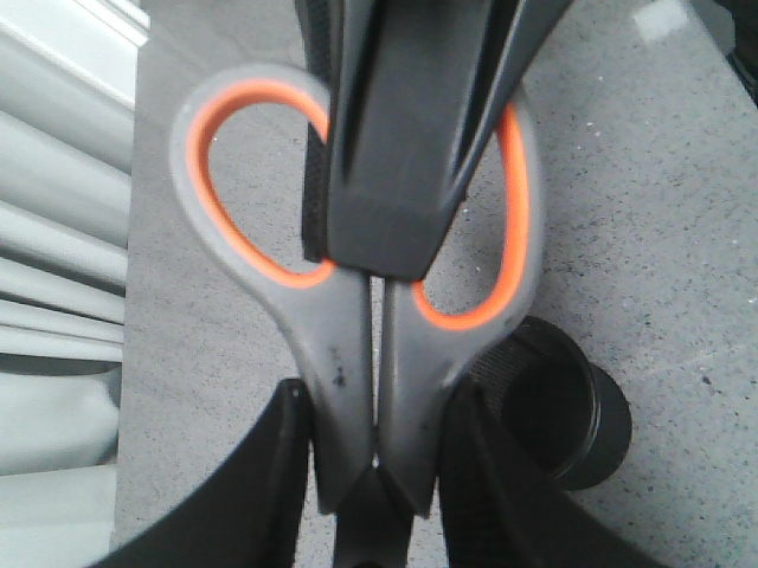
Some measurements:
Q: In a left-right flipped copy of this picture, which side would the handles at pixel (512, 213) be on relative to the scissors at pixel (357, 356), right or left?
A: left
Q: In a mirror-image copy of this photo, is the handles at pixel (512, 213) to the right or left of the scissors at pixel (357, 356)?
A: left
